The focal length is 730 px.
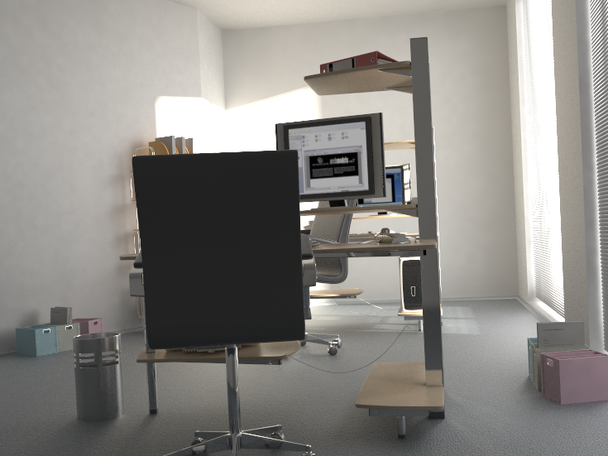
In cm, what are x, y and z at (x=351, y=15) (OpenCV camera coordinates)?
(49, -219, 759)

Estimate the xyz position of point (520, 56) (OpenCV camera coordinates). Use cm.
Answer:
(197, -156, 664)

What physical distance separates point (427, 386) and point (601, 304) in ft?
4.67

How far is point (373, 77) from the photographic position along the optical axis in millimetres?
3224

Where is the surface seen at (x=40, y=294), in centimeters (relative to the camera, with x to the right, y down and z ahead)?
(-203, 51, 572)

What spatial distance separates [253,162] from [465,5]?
231 inches

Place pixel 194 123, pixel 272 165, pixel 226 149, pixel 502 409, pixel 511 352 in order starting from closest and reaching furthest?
pixel 272 165
pixel 502 409
pixel 511 352
pixel 194 123
pixel 226 149

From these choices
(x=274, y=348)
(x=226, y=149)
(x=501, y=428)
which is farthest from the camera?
(x=226, y=149)

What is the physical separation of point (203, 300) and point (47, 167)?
400cm

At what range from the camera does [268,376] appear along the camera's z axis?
4.09 metres

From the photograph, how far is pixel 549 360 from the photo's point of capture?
324 centimetres

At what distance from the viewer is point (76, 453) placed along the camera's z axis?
2809 millimetres

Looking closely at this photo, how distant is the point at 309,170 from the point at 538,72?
10.8ft

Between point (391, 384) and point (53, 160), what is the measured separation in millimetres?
3841

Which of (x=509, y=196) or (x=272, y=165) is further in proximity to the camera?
(x=509, y=196)

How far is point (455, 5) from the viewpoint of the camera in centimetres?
738

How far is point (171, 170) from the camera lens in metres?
2.18

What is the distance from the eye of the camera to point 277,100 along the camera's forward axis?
7875 mm

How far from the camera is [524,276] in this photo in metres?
6.90

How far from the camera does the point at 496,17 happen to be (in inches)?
293

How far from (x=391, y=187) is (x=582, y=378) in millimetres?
3123

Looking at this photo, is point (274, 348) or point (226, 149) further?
point (226, 149)

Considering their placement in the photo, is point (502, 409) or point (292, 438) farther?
point (502, 409)
